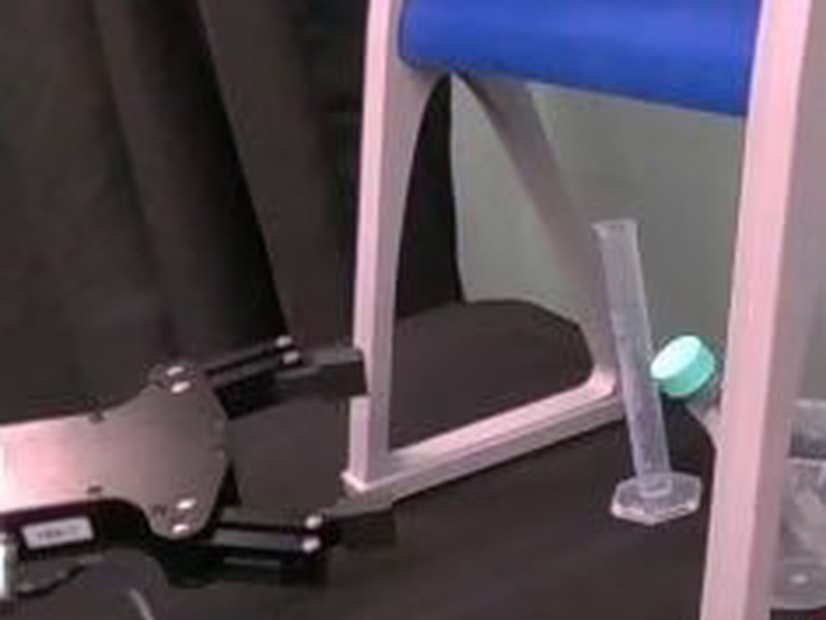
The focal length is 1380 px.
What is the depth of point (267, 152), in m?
0.98
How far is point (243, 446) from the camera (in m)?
0.77
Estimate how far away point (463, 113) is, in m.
1.46
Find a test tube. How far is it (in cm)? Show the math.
Location: (652, 495)
Opposite edges: (642, 270), (657, 522)
Size in the image = √((657 - 642)² + (522 - 270)²) = 252 px
Actual size ≈ 11.3 cm
Depth = focal length × actual size / size in the image = 1380 × 11.3 / 252 = 61.9 cm
